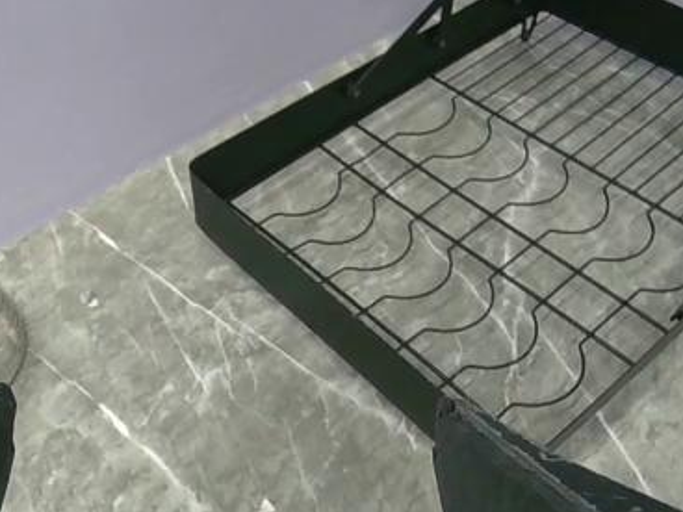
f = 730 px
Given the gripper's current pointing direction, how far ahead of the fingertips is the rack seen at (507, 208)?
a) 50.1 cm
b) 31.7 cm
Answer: b
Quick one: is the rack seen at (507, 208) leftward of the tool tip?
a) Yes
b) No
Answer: b
